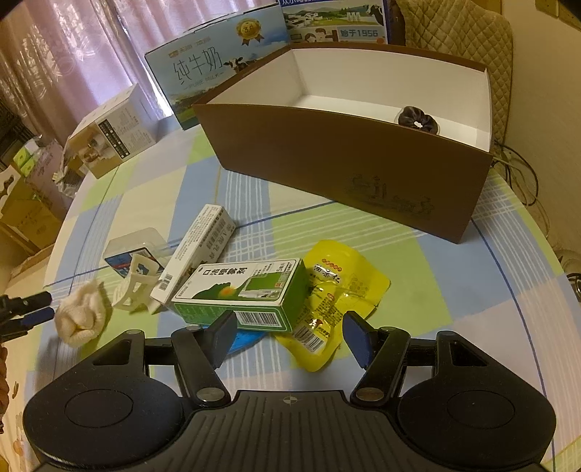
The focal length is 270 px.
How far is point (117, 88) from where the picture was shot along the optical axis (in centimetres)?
110.4

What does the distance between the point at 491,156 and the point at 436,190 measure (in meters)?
0.066

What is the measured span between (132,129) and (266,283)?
1.673 feet

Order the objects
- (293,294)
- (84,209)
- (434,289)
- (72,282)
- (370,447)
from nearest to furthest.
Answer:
(370,447) < (293,294) < (434,289) < (72,282) < (84,209)

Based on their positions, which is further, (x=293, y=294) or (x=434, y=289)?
(x=434, y=289)

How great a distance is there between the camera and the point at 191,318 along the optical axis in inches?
9.37

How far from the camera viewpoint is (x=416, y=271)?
0.797ft

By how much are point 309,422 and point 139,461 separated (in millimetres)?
36

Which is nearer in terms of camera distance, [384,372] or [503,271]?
[384,372]

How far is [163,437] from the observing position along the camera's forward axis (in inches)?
1.58

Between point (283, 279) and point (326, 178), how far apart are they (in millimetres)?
135

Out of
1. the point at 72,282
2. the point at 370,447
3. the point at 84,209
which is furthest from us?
the point at 84,209

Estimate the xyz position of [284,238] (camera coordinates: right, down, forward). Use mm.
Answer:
(-6, -15, 302)

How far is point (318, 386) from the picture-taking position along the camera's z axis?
0.679ft

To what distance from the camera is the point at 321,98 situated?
18.11 inches

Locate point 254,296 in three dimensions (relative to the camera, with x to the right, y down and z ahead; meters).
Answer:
(-0.027, 0.034, 0.202)

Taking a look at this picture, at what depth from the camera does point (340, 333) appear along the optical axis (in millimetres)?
223

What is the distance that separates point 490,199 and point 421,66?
225 mm

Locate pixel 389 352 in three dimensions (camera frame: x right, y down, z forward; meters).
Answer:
(0.031, 0.032, 0.077)

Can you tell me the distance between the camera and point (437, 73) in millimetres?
298

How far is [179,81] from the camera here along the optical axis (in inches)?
16.94

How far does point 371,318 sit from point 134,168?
21.18 inches

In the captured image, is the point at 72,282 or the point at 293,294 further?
the point at 72,282
